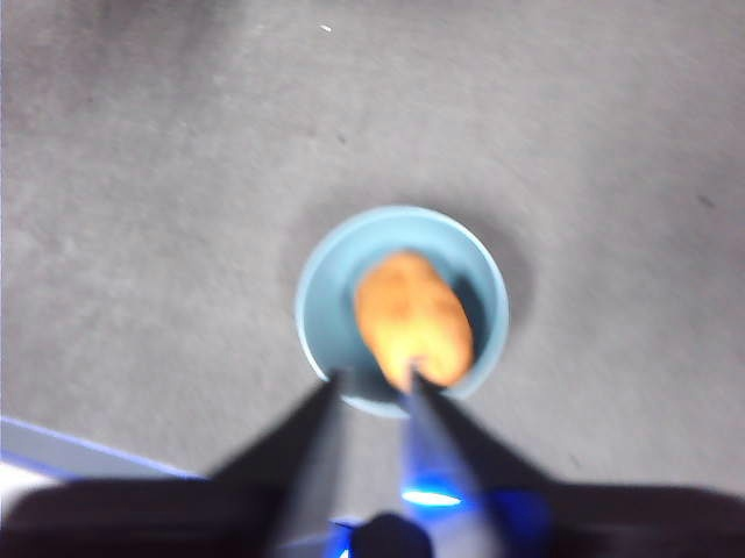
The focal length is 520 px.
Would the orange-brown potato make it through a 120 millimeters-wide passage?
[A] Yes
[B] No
[A]
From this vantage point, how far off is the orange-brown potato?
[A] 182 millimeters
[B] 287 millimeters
[B]
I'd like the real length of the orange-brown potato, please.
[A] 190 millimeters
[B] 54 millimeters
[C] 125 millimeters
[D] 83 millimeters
[D]
